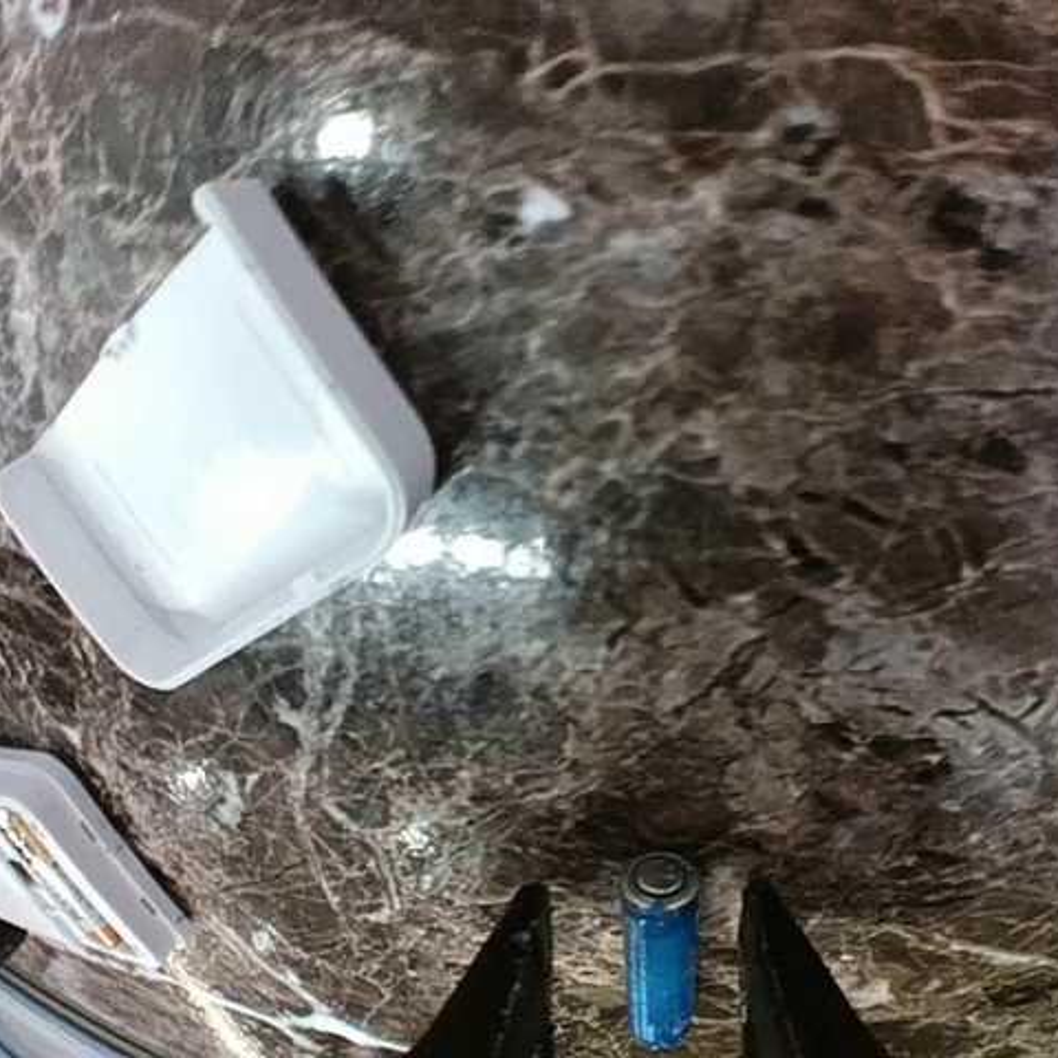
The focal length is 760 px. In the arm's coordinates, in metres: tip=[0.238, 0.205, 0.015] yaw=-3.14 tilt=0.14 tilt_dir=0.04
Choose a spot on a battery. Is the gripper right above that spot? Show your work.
Battery: at (660, 882)
Spot straight below the gripper: (645, 913)
Error right in the picture ≈ 0.002 m
Error up in the picture ≈ 0.007 m
Picture right, in the arm's axes = (cos(yaw), sin(yaw)) = (cos(-3.14), sin(-3.14)) = (-1.000, -0.002)
Picture up, in the arm's axes = (-sin(yaw), cos(yaw)) = (0.002, -1.000)
Move = error right · picture right + error up · picture up = 0.002 · (-1.000, -0.002) + 0.007 · (0.002, -1.000) = (-0.002, -0.007) m
Target = tip + move = (0.238, 0.205) + (-0.002, -0.007) = (0.236, 0.198) m
Length of the move = √((-0.002)² + (-0.007)²) = 0.007 m
Lined up (within 0.02 m)? 0.007 < 0.02, so yes
